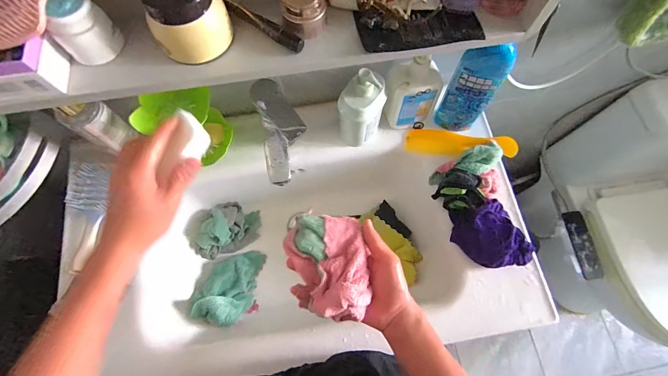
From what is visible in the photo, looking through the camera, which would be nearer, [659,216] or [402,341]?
[402,341]

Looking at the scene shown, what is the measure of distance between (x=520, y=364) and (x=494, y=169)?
1026 mm

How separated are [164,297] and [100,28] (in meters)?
0.435

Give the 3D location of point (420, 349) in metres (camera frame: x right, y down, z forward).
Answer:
(0.100, 0.186, 0.377)

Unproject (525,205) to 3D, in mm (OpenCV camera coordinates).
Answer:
(716, 66, 1210)

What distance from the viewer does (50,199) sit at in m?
0.692

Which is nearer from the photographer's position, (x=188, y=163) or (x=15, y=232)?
(x=188, y=163)

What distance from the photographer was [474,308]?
532mm

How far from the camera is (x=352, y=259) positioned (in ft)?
1.327

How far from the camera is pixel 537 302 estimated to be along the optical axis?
526 mm

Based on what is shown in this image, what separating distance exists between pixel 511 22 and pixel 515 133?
60.1cm

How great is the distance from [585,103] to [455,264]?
0.619 m

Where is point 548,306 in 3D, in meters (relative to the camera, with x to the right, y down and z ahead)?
(0.347, 0.192, 0.523)

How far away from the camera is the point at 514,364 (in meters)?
1.212

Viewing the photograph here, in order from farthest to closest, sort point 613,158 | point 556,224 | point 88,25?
point 556,224 → point 613,158 → point 88,25

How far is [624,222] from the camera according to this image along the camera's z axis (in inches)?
45.53

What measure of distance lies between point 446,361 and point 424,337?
0.032 m

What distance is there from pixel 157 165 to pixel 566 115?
0.984 meters

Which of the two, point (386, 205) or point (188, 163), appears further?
point (386, 205)

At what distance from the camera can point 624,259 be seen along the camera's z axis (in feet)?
3.835

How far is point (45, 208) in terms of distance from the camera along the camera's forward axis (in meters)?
0.692

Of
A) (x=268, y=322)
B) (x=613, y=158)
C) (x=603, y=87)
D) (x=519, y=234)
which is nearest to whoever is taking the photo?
(x=519, y=234)

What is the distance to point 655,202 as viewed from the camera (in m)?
1.055
